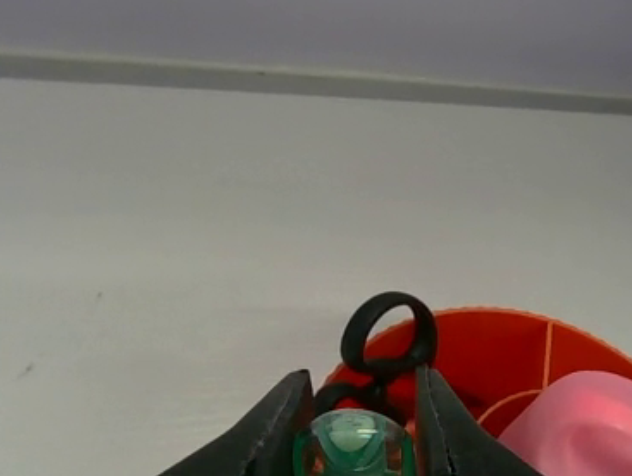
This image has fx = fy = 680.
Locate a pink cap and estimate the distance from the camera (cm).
<610, 433>, 13.5 centimetres
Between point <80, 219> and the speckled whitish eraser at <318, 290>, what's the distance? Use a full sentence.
No speckled whitish eraser in view, so I can't say.
